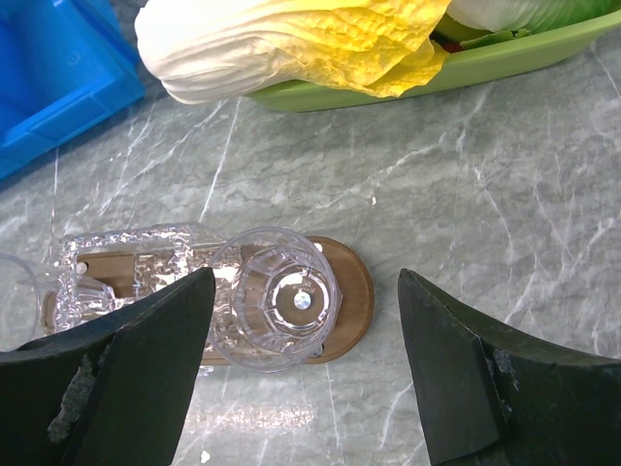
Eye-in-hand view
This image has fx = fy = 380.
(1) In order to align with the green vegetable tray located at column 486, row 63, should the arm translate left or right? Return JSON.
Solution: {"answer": "right"}
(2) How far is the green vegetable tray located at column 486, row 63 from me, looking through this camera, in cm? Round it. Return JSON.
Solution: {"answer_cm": 28}
